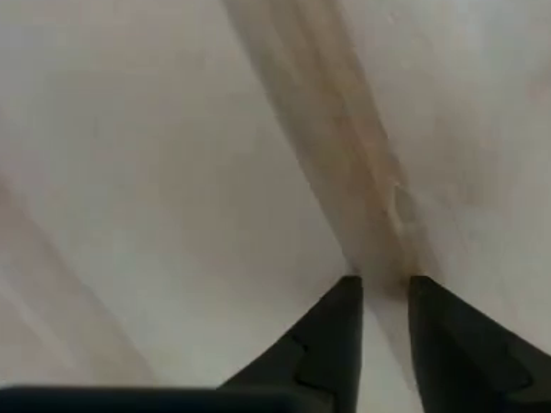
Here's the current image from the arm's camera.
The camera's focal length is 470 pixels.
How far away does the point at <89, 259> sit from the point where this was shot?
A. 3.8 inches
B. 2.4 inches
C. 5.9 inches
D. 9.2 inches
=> A
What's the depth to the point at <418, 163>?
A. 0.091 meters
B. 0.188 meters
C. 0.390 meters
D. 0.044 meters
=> A
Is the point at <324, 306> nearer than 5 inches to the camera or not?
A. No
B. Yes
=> B
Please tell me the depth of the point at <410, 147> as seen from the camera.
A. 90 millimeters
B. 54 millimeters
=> A
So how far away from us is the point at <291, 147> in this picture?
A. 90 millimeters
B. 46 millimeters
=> A
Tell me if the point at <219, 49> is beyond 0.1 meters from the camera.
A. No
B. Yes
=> A
